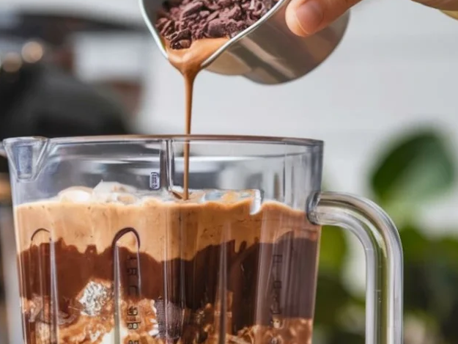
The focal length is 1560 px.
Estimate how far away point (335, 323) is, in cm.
121.6
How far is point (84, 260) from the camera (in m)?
0.729
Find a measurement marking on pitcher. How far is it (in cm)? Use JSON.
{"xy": [134, 342], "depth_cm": 72.1}
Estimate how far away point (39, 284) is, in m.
0.748
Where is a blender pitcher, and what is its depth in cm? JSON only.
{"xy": [186, 312], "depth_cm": 71.8}
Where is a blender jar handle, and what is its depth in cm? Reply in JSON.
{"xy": [375, 332], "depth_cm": 73.4}
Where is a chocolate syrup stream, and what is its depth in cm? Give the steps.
Position in the image: (190, 74)
Endpoints: (184, 199), (195, 41)
Size in the image = sqrt((195 - 184)**2 + (199 - 41)**2) = 158 px
Physical size ~ 7.5 cm
Depth = focal length * physical size / size in the image = 1560 * 7.5 / 158 = 74.1 cm
